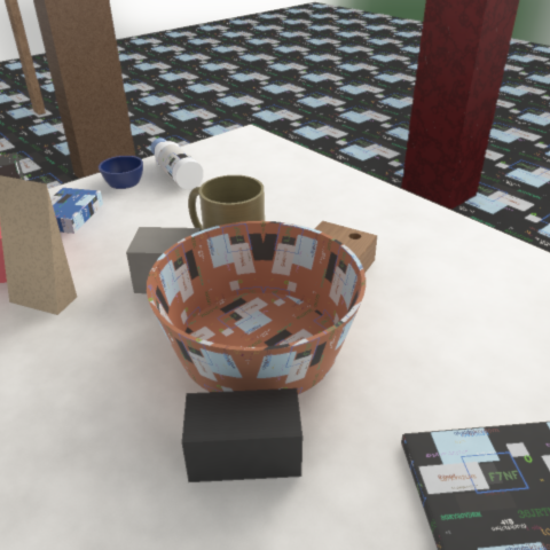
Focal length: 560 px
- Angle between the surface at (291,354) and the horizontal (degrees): 77°
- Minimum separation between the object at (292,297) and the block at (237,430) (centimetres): 1.7 centimetres
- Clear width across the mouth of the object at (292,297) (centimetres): 19.3 centimetres
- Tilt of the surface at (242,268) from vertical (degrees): 14°
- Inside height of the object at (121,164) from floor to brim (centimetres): 2.2 centimetres
